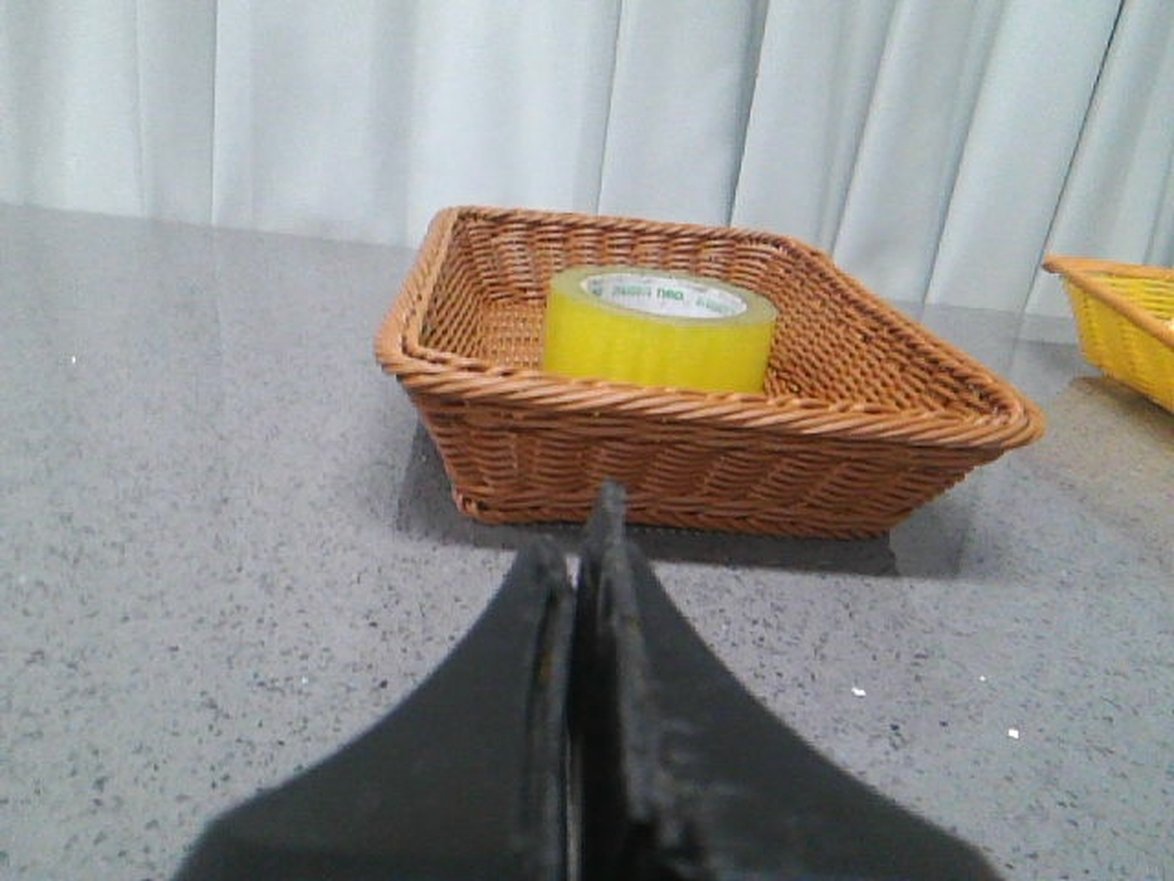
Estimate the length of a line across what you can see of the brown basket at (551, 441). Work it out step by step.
Actual size ≈ 23.8 cm
Opposite edges: (376, 357), (1033, 404)
Size in the image = sqrt((1033 - 376)^2 + (404 - 357)^2) = 659 px
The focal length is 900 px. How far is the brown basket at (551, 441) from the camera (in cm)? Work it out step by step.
Distance from the camera = focal length * actual size / size in the image = 900 * 23.8 / 659 = 32.5 cm
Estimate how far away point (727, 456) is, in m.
0.314
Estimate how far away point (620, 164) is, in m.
0.747
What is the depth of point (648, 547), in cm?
33.4
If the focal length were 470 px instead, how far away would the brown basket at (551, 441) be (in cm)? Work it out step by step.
Distance from the camera = focal length * actual size / size in the image = 470 * 23.8 / 659 = 17.0 cm
